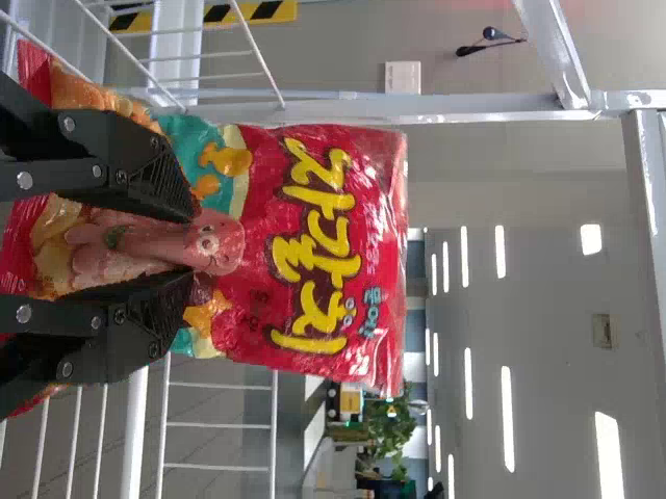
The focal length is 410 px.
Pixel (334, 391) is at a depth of 308.1 in.
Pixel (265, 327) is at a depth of 8.4 in.
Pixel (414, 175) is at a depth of 52.7 in.
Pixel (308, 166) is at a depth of 8.9 in.
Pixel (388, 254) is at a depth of 9.7 in.
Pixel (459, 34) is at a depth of 53.7 in.
